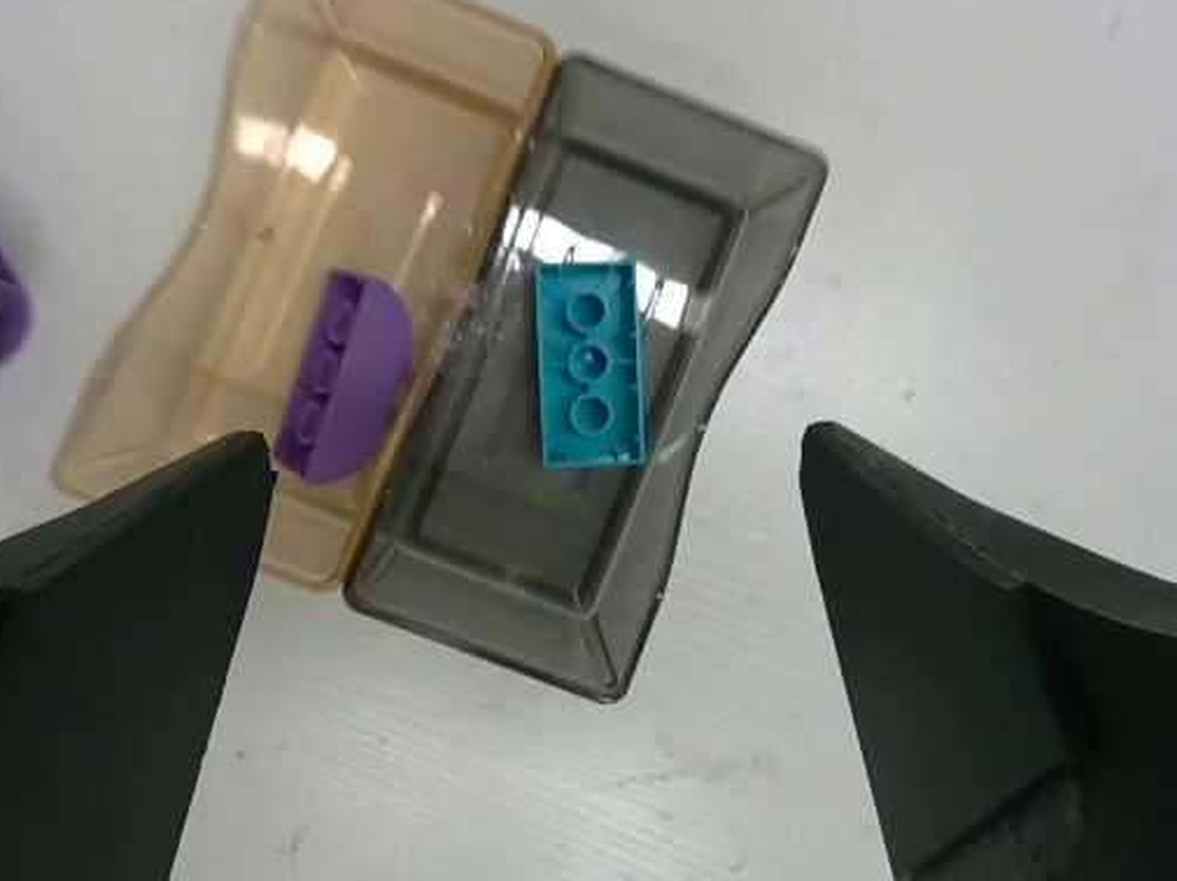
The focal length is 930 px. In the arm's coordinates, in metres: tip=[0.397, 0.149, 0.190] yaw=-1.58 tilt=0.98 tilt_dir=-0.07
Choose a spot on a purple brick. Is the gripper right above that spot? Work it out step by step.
Purple brick: at (341, 374)
Going straight down, the gripper lands at: (515, 436)
Error right in the image ≈ -0.050 m
Error up in the image ≈ 0.020 m
Image right, in the arm's axes = (cos(yaw), sin(yaw)) = (cos(-1.58), sin(-1.58)) = (-0.009, -1.000)
Image up, in the arm's axes = (-sin(yaw), cos(yaw)) = (1.000, -0.009)
Move = error right × image right + error up × image up = -0.050 × (-0.009, -1.000) + 0.020 × (1.000, -0.009) = (0.020, 0.050) m
New position = tip + move = (0.397, 0.149) + (0.020, 0.050) = (0.417, 0.199) m
Distance to move = √(0.020² + 0.050²) = 0.054 m
Lined up (within 0.02 m)? 0.054 ≥ 0.02, so no
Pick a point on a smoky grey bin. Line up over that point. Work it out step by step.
Smoky grey bin: at (749, 194)
Going straight down, the gripper lands at: (515, 436)
Error right in the image ≈ 0.077 m
Error up in the image ≈ 0.078 m
Image right, in the arm's axes = (cos(yaw), sin(yaw)) = (cos(-1.58), sin(-1.58)) = (-0.009, -1.000)
Image up, in the arm's axes = (-sin(yaw), cos(yaw)) = (1.000, -0.009)
Move = error right × image right + error up × image up = 0.077 × (-0.009, -1.000) + 0.078 × (1.000, -0.009) = (0.077, -0.078) m
New position = tip + move = (0.397, 0.149) + (0.077, -0.078) = (0.474, 0.071) m
Distance to move = √(0.077² + (-0.078)²) = 0.110 m
Lined up already (within 0.02 m)? 0.110 ≥ 0.02, so no
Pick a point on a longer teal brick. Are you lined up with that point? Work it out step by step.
Longer teal brick: at (588, 362)
Going straight down, the gripper lands at: (515, 436)
Error right in the image ≈ 0.023 m
Error up in the image ≈ 0.023 m
Image right, in the arm's axes = (cos(yaw), sin(yaw)) = (cos(-1.58), sin(-1.58)) = (-0.009, -1.000)
Image up, in the arm's axes = (-sin(yaw), cos(yaw)) = (1.000, -0.009)
Move = error right × image right + error up × image up = 0.023 × (-0.009, -1.000) + 0.023 × (1.000, -0.009) = (0.023, -0.023) m
New position = tip + move = (0.397, 0.149) + (0.023, -0.023) = (0.420, 0.126) m
Distance to move = √(0.023² + (-0.023)²) = 0.033 m
Lined up (within 0.02 m)? 0.033 ≥ 0.02, so no
